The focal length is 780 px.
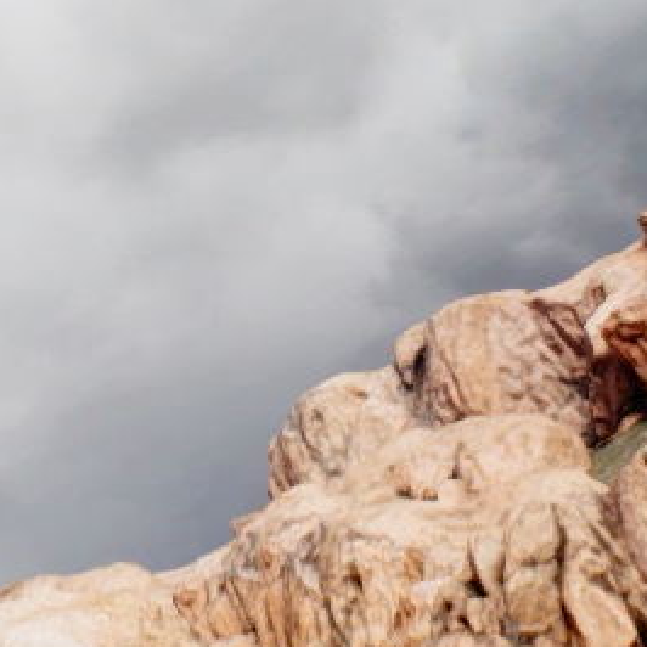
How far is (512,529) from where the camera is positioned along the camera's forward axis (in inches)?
1367

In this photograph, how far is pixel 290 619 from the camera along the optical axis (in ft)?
272

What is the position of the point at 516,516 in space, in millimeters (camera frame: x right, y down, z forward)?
(7990, 7382, 35145)

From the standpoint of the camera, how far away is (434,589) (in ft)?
207

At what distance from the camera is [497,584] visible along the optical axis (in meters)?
36.1

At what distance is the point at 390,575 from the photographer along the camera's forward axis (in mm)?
77954

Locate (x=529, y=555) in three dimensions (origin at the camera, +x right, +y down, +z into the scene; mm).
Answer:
(7983, 8421, 33397)

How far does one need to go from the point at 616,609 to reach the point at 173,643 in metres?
44.8

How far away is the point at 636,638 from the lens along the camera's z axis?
97.9 feet

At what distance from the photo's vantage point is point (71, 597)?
69573 millimetres

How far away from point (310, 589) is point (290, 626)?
4.31 metres

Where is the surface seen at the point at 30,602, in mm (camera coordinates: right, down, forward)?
(-24024, 21345, 69622)

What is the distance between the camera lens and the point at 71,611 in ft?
219

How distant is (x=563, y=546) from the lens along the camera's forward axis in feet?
108
